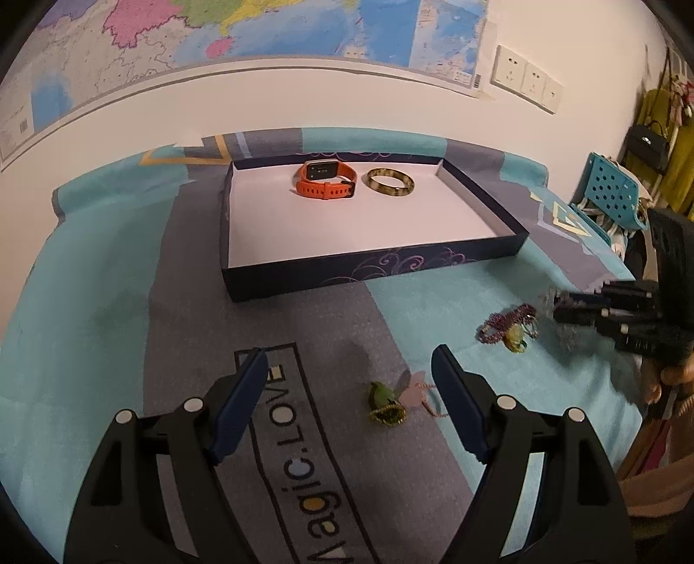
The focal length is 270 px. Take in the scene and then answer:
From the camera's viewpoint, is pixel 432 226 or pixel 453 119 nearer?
pixel 432 226

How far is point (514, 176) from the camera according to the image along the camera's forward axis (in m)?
0.50

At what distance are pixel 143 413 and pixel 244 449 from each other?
2.71 inches

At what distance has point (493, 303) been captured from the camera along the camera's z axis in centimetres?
20.8

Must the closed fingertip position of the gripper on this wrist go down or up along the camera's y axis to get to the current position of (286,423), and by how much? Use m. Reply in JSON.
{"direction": "down", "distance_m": 0.043}

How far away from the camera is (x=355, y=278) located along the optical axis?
0.20 meters

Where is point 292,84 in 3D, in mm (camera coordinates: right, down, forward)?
(-78, -271, 292)

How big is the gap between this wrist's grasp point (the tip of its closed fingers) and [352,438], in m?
0.05

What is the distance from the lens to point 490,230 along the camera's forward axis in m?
0.29

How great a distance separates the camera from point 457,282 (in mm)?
220

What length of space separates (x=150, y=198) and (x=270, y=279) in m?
0.25

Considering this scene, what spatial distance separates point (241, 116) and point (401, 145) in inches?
9.89

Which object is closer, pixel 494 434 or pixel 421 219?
pixel 494 434

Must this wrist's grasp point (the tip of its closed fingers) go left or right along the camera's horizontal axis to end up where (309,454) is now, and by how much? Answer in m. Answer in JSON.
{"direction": "left", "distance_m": 0.020}

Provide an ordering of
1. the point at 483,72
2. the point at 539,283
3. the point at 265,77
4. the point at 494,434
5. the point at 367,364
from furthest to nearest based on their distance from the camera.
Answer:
the point at 483,72 > the point at 265,77 > the point at 539,283 > the point at 367,364 > the point at 494,434

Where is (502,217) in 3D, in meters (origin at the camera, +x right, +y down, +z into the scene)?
(0.184, -0.075, 0.277)

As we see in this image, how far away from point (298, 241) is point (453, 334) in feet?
0.48

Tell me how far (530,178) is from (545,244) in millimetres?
348

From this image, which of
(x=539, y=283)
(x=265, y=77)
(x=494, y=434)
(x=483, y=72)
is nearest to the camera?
(x=494, y=434)

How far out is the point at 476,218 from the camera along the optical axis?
30.5 cm

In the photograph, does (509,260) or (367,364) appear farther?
(509,260)

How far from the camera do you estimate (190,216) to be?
0.776 feet

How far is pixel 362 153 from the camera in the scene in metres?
0.32

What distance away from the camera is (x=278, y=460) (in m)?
0.11

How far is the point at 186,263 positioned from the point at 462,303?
0.762 ft

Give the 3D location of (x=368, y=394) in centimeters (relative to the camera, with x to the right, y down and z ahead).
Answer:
(1.1, 6.7, 14.6)

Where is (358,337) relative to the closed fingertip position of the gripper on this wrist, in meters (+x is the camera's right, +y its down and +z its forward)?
(0.006, 0.003, 0.042)
